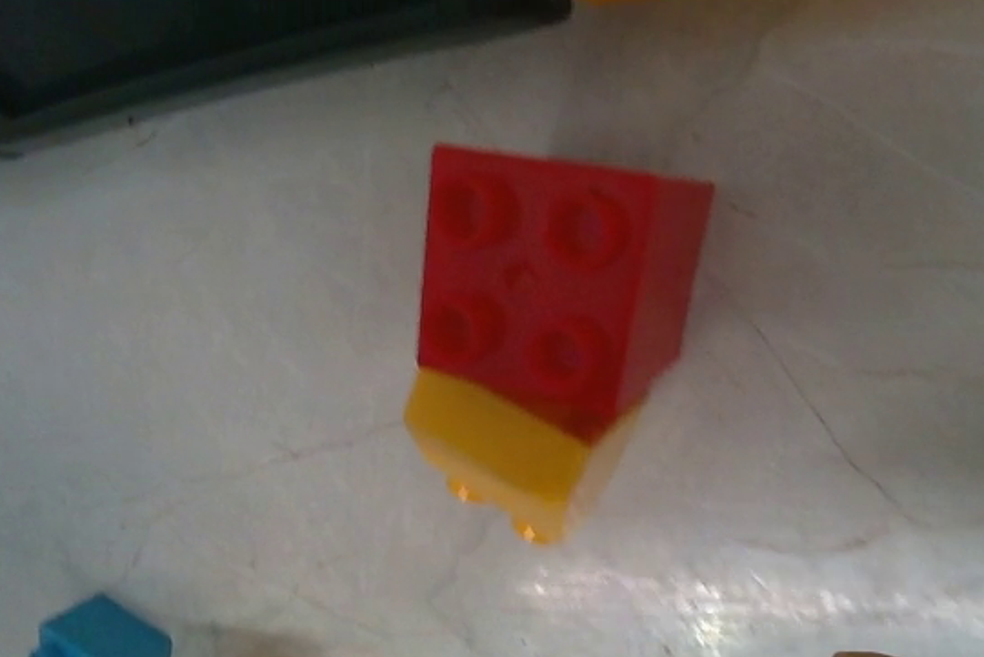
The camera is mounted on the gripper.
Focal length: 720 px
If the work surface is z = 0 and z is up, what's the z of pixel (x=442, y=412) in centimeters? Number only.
3
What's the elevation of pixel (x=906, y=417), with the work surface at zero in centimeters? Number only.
0
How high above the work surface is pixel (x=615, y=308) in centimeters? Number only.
4
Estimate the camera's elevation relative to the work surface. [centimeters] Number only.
13
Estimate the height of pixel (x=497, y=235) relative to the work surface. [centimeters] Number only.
4
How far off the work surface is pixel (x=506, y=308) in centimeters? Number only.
4
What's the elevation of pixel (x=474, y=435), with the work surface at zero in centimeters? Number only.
3
